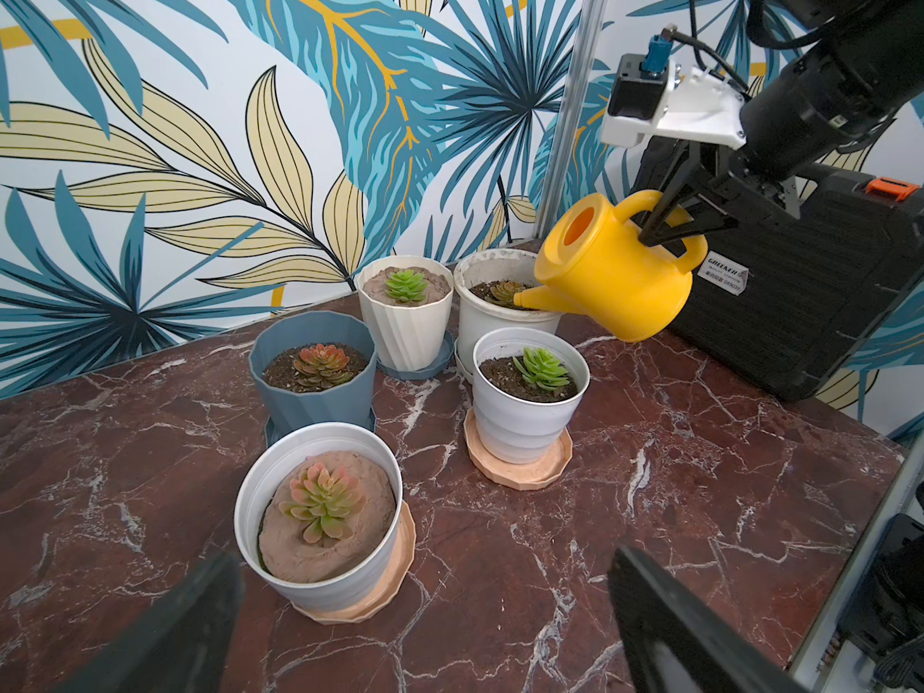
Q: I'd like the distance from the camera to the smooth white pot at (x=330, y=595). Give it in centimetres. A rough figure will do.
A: 28
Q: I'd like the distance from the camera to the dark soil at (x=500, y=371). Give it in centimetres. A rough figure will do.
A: 48
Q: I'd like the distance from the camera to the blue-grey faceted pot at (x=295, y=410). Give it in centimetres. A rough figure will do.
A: 39
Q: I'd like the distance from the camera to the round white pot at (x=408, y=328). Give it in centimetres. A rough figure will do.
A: 52
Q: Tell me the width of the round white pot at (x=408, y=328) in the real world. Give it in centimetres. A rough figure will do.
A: 12
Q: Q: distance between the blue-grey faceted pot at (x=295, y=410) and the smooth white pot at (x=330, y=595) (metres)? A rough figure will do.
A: 0.16
